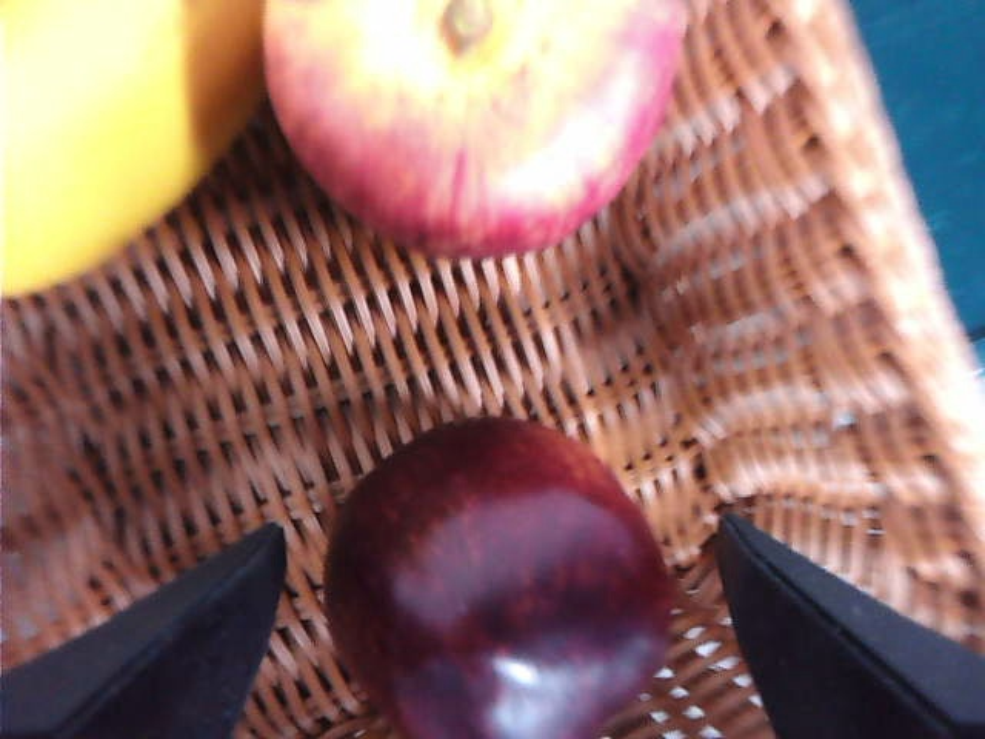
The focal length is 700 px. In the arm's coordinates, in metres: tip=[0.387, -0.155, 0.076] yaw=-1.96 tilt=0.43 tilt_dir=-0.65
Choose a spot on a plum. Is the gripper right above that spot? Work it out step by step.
Plum: pixel (500, 579)
Where the gripper would land: (509, 538)
Offset right in the picture ≈ -0.003 m
Offset up in the picture ≈ -0.003 m
Picture right, in the arm's axes = (cos(yaw), sin(yaw)) = (cos(-1.96), sin(-1.96)) = (-0.379, -0.925)
Picture up, in the arm's axes = (-sin(yaw), cos(yaw)) = (0.925, -0.379)
Move = offset right * picture right + offset up * picture up = -0.003 * (-0.379, -0.925) + (-0.003) * (0.925, -0.379) = (-0.002, 0.004) m
New position = tip + move = (0.387, -0.155) + (-0.002, 0.004) = (0.385, -0.151) m
Length of the move = sqrt((-0.002)^2 + 0.004^2) = 0.004 m
Lined up (within 0.02 m)? 0.004 < 0.02, so yes
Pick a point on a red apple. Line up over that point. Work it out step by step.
Red apple: pixel (471, 116)
Where the gripper would land: (509, 538)
Offset right in the picture ≈ -0.007 m
Offset up in the picture ≈ 0.065 m
Picture right, in the arm's axes = (cos(yaw), sin(yaw)) = (cos(-1.96), sin(-1.96)) = (-0.379, -0.925)
Picture up, in the arm's axes = (-sin(yaw), cos(yaw)) = (0.925, -0.379)
Move = offset right * picture right + offset up * picture up = -0.007 * (-0.379, -0.925) + 0.065 * (0.925, -0.379) = (0.063, -0.018) m
New position = tip + move = (0.387, -0.155) + (0.063, -0.018) = (0.450, -0.173) m
Length of the move = sqrt(0.063^2 + (-0.018)^2) = 0.066 m
Already lined up (within 0.02 m)? 0.066 >= 0.02, so no
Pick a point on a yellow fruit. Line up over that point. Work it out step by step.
Yellow fruit: pixel (93, 133)
Where the gripper would land: (509, 538)
Offset right in the picture ≈ -0.063 m
Offset up in the picture ≈ 0.065 m
Picture right, in the arm's axes = (cos(yaw), sin(yaw)) = (cos(-1.96), sin(-1.96)) = (-0.379, -0.925)
Picture up, in the arm's axes = (-sin(yaw), cos(yaw)) = (0.925, -0.379)
Move = offset right * picture right + offset up * picture up = -0.063 * (-0.379, -0.925) + 0.065 * (0.925, -0.379) = (0.084, 0.034) m
New position = tip + move = (0.387, -0.155) + (0.084, 0.034) = (0.471, -0.121) m
Length of the move = sqrt(0.084^2 + 0.034^2) = 0.091 m
Already lined up (within 0.02 m)? 0.091 >= 0.02, so no
